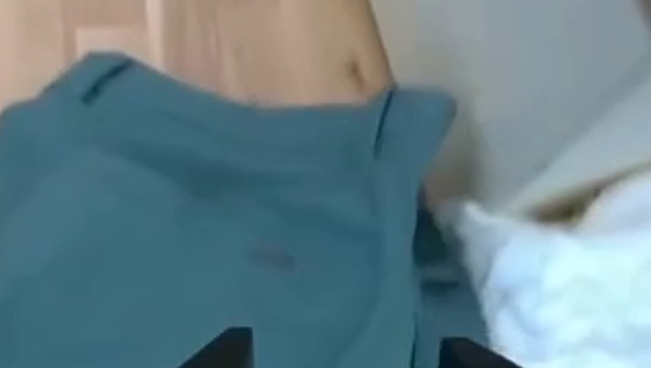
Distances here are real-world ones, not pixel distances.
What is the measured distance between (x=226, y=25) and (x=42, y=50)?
4.53 inches

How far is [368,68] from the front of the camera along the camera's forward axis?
0.444 meters

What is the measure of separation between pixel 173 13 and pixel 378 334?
0.894 feet

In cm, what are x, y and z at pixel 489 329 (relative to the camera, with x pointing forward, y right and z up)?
(30.2, 7.4, -6.7)

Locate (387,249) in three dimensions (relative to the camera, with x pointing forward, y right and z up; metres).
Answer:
(0.269, 0.024, -0.027)

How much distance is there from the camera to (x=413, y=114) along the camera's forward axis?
313mm

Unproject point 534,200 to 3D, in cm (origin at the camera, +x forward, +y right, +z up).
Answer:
(32.2, 9.9, -0.8)

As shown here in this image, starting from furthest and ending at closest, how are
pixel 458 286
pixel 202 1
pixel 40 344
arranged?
pixel 202 1
pixel 458 286
pixel 40 344

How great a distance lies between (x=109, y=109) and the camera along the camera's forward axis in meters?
0.332

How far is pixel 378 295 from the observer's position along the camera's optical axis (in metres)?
0.259

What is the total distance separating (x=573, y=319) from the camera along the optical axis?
0.293 m

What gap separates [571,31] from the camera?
263 mm

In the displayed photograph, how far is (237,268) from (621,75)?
0.158m

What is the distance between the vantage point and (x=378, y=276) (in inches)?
10.42

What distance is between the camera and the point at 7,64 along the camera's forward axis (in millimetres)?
389

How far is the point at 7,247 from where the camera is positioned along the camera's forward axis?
0.774 feet

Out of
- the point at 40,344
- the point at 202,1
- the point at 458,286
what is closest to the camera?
the point at 40,344

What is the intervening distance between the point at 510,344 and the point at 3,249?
21.6 centimetres

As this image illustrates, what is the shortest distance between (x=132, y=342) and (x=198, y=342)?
0.079ft

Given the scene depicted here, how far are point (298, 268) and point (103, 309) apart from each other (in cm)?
7.8

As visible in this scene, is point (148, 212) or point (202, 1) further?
point (202, 1)

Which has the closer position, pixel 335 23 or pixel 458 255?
pixel 458 255
